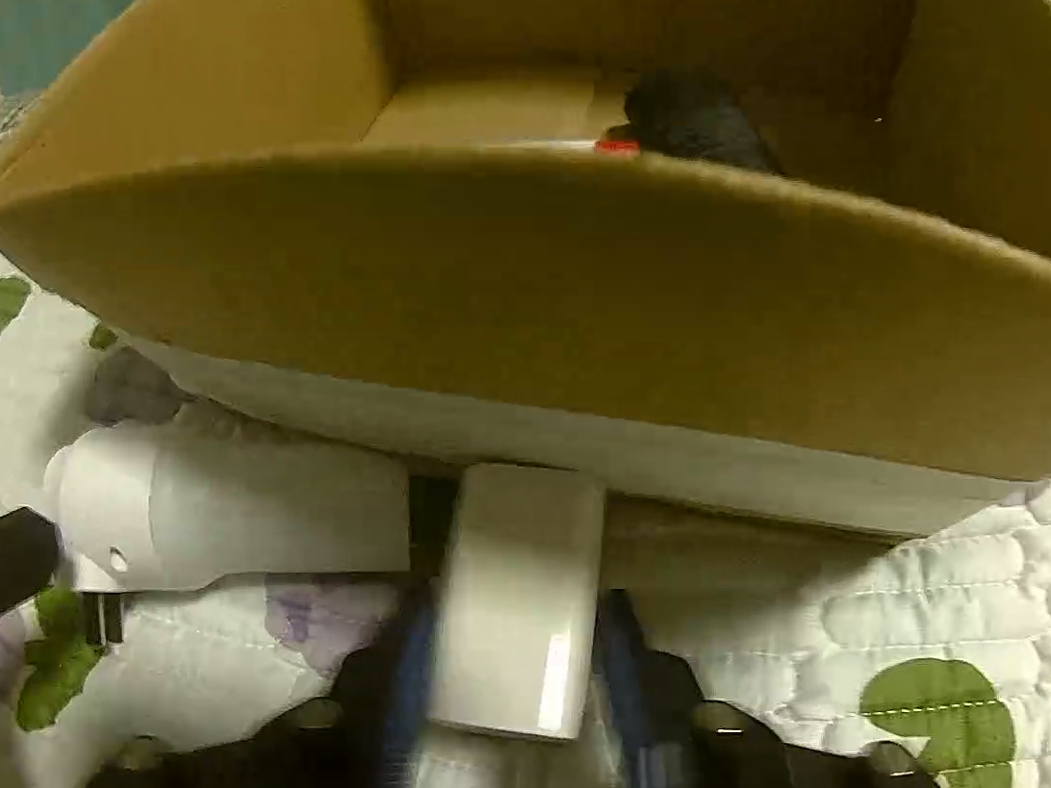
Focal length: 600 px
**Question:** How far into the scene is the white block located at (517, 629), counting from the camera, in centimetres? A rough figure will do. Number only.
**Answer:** 10

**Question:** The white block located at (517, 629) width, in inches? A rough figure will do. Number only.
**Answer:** 1

